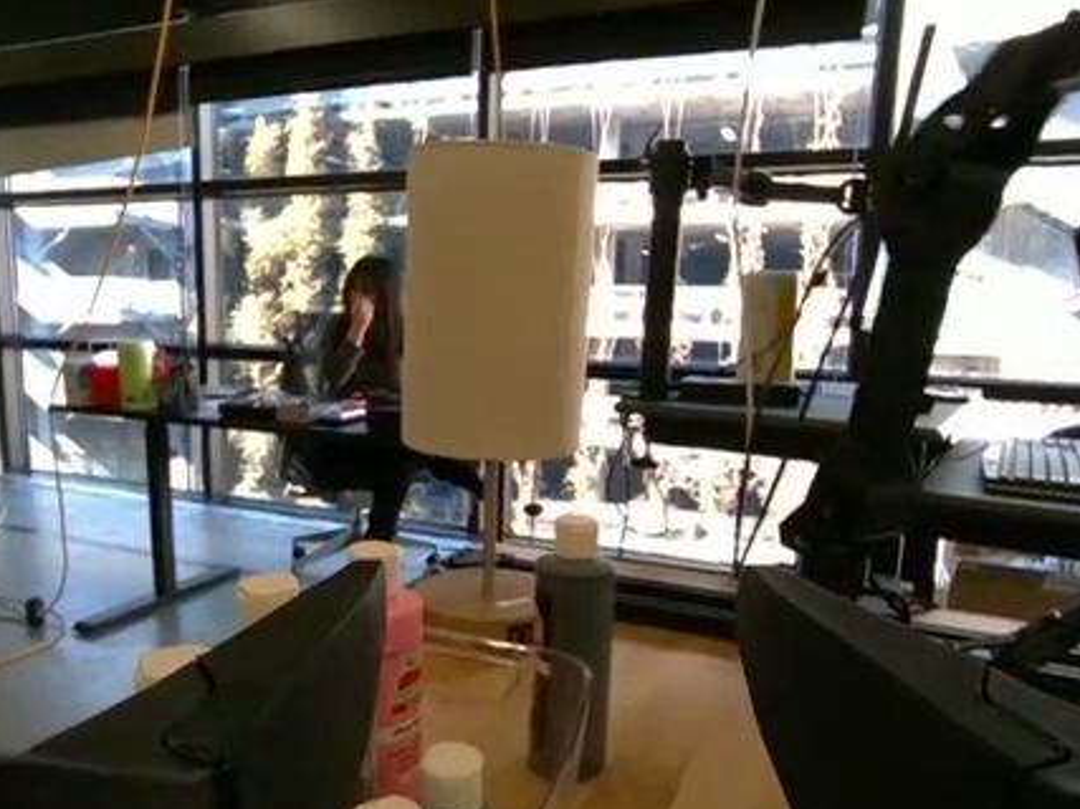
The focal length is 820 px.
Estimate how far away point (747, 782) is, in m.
0.511
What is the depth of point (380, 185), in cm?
357.1
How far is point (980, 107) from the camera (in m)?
0.547
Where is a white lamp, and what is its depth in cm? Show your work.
Pixel: (502, 193)
Endpoints: (490, 628), (502, 143)
Apparent span = sqrt((502 - 490)^2 + (628 - 143)^2) = 485 px
Actual span: about 38.2 cm
Distance = focal length * actual span / apparent span = 820 * 38.2 / 485 = 64.6 cm
